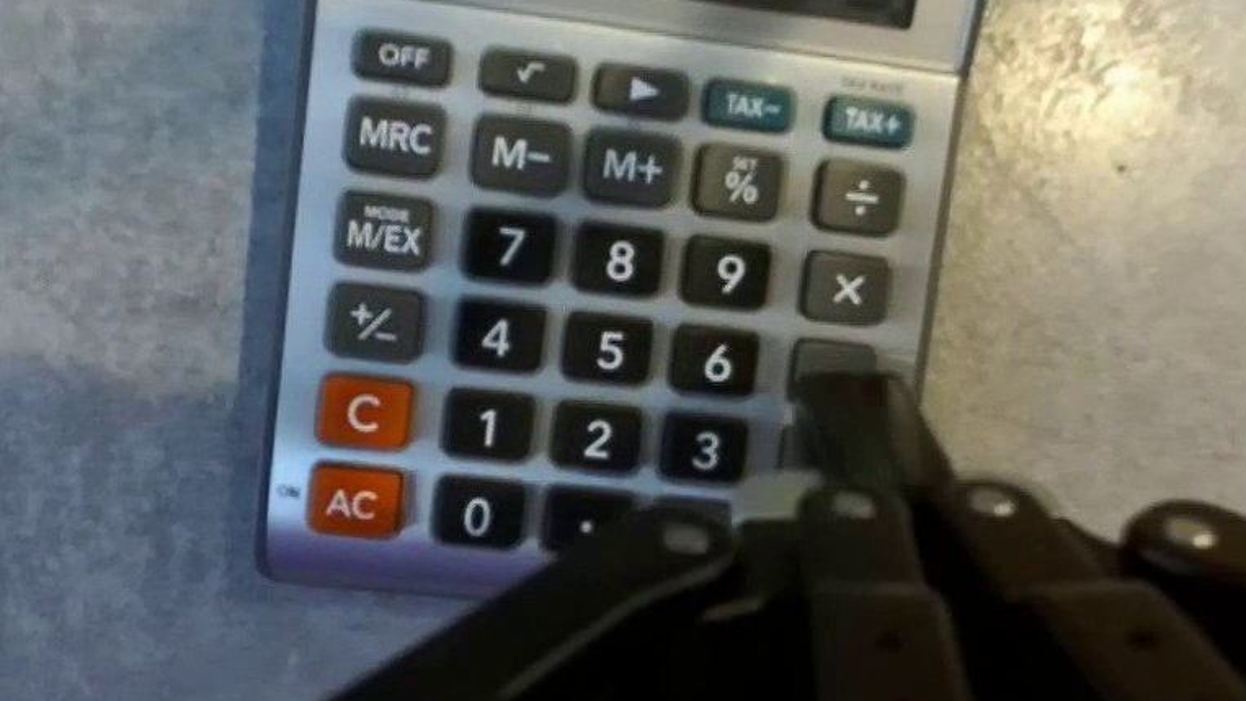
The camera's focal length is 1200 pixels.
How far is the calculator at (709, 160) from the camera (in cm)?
18.6
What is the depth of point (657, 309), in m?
0.189
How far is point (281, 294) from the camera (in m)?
0.184
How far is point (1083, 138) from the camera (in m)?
0.209
